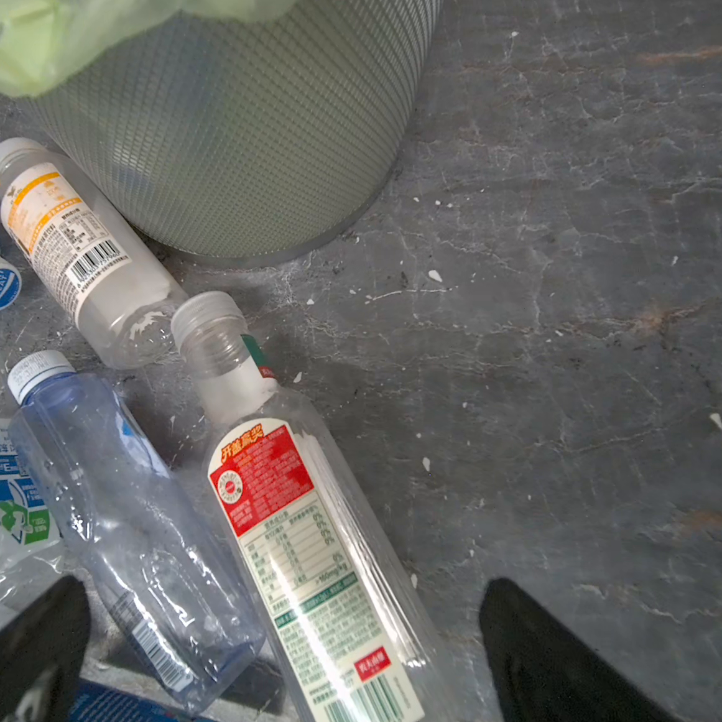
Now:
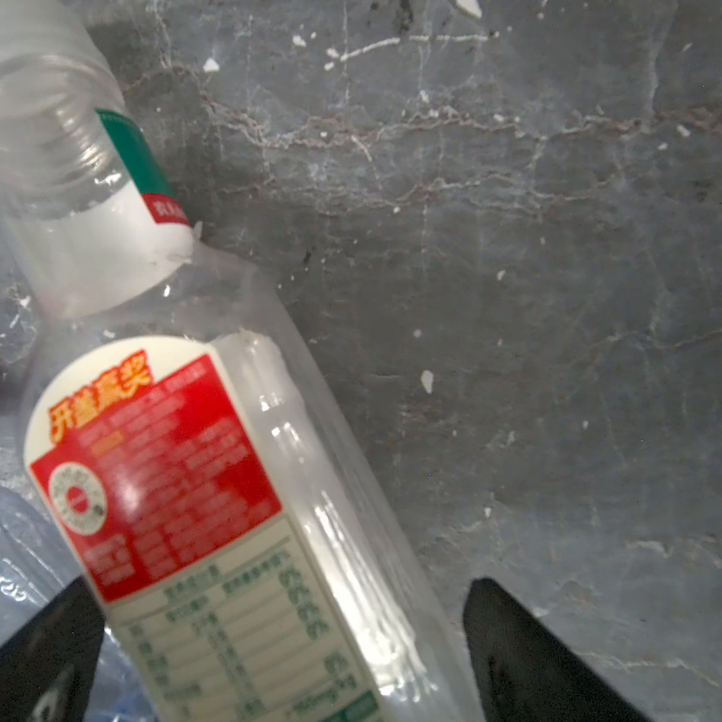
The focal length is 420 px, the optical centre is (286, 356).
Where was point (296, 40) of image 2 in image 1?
[351, 291]
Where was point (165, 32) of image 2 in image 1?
[289, 288]
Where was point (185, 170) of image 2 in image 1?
[294, 347]
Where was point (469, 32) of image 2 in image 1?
[436, 288]
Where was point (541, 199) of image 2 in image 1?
[483, 366]
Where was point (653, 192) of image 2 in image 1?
[548, 363]
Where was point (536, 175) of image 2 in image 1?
[479, 353]
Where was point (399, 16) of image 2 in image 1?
[401, 281]
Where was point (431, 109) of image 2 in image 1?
[419, 321]
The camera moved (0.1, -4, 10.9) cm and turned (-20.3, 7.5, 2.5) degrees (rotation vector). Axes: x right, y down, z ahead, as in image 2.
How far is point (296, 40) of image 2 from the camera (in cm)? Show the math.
Match in image 1: (351, 291)
Lens distortion: small, but non-square pixels can throw off triangulation
Estimated depth: about 12.3 cm
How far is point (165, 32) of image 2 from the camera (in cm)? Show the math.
Match in image 1: (289, 288)
Lens distortion: small, but non-square pixels can throw off triangulation
Estimated depth: about 12.2 cm
